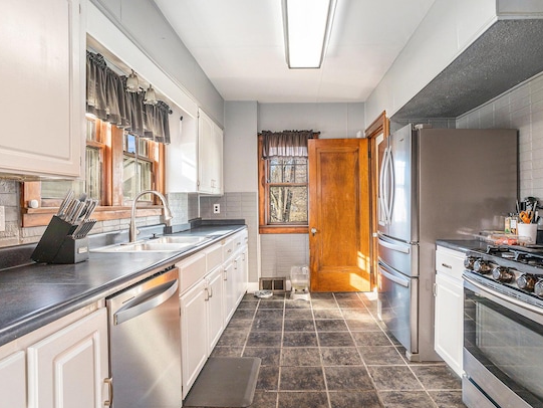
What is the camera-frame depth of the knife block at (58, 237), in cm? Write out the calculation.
Opposite edges: (30, 256), (88, 256)
Real size across the view ≈ 26.8 cm
Apparent size = 88 − 30 = 58 px
Focal length ≈ 330 px
Distance from the camera = focal length × real size / apparent size = 330 × 26.8 / 58 = 152.5 cm
